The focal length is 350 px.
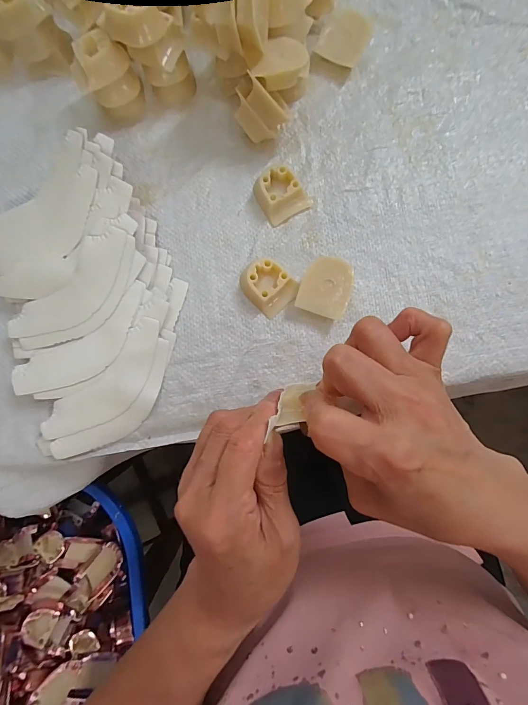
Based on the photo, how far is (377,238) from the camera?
0.295 meters

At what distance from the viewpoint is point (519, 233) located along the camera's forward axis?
0.956ft

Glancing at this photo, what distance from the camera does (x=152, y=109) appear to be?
31.1 centimetres

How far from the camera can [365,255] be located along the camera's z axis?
0.962ft

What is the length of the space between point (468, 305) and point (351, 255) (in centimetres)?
10.4

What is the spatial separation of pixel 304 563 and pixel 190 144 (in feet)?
1.169

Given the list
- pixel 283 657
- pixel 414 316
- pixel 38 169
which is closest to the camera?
pixel 414 316

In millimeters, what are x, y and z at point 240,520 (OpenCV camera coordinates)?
(-11, 78, 161)

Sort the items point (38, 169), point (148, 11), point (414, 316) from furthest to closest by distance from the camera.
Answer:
point (38, 169), point (148, 11), point (414, 316)

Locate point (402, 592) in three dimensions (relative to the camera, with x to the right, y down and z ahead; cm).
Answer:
(9.1, 15.8, 22.8)

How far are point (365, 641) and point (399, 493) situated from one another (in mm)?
117

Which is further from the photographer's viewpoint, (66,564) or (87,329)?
(66,564)

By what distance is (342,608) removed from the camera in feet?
0.745

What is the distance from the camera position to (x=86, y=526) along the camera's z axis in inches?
16.41

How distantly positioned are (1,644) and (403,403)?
439 mm

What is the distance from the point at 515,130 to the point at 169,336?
1.140ft

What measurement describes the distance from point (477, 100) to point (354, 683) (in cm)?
44.0

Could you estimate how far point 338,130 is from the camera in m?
0.306

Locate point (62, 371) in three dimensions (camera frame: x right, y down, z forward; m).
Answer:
(-0.154, 0.015, 0.265)

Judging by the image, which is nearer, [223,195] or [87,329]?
[87,329]

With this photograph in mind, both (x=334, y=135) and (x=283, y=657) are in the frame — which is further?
(x=334, y=135)

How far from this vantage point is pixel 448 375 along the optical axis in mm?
278

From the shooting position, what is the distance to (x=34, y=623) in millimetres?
358
